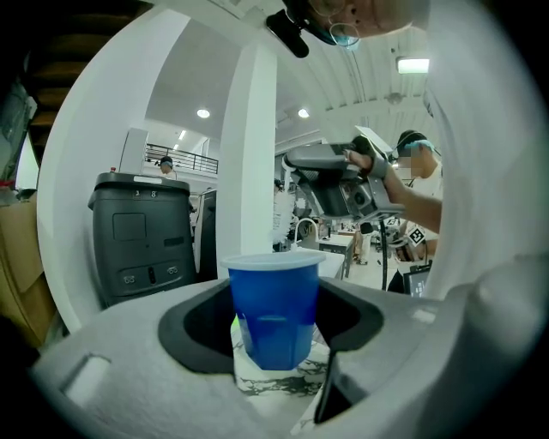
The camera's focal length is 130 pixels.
The camera sees the blue cup located at (x=274, y=309) at a depth of 6 centimeters.
Behind the point at (x=258, y=174), at a greater camera distance, sits the point at (x=206, y=112), by 237 centimeters.
Seen from the camera, the point at (x=339, y=218) lies at a depth of 19 centimeters.
The distance between the lens and the point at (x=208, y=141) is 426 centimeters.
The photo places the point at (x=230, y=266) at a depth of 7 centimeters.
The estimated distance from the point at (x=208, y=141) to the blue cup located at (x=274, y=309) is 582 centimeters.
